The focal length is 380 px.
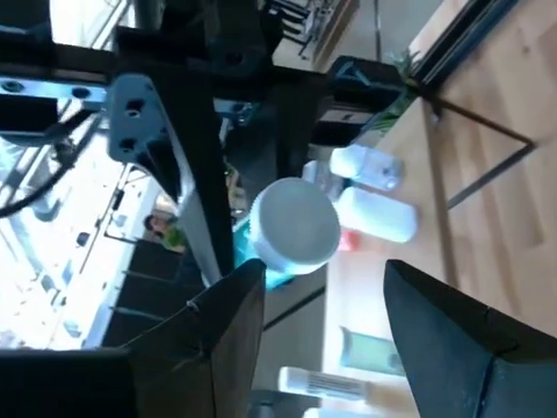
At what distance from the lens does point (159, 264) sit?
3.626 meters

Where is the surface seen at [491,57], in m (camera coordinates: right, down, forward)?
(0.293, -0.209, 0.500)

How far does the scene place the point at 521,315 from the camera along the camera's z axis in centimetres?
34.8

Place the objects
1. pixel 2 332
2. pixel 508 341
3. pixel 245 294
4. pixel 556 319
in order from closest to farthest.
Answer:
1. pixel 508 341
2. pixel 245 294
3. pixel 556 319
4. pixel 2 332

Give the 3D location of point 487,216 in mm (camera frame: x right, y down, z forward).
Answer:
(245, 9, 425)

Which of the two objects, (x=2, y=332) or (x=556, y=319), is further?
(x=2, y=332)

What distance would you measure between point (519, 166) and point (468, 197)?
7.7 centimetres

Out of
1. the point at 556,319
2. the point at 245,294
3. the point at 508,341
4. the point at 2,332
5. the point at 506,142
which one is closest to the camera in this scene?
the point at 508,341

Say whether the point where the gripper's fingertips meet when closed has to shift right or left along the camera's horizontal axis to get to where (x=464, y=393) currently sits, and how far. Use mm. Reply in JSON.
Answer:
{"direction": "right", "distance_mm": 18}

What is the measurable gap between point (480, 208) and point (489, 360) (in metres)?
0.440

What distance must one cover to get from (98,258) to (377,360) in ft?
12.097

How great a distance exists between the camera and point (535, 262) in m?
0.349

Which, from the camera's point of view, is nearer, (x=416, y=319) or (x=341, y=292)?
(x=416, y=319)

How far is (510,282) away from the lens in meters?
0.371

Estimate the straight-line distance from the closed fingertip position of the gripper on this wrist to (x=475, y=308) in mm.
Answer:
43

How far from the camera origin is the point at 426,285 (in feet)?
0.280

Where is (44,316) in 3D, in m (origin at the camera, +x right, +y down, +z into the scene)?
(-2.017, 0.929, 3.316)

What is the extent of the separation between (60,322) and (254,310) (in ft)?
12.729

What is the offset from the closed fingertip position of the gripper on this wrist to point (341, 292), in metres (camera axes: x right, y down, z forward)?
(0.053, 0.070, 0.296)

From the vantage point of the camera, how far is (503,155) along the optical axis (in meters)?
0.430

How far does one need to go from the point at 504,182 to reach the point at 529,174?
33 mm

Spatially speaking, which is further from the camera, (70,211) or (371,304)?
(70,211)

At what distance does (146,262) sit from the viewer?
359.9 cm

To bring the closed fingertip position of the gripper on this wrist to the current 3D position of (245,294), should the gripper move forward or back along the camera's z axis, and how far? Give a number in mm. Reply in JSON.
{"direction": "back", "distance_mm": 29}

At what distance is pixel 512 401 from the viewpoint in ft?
0.173

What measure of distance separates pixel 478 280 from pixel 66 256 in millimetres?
3696

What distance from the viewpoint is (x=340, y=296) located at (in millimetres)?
401
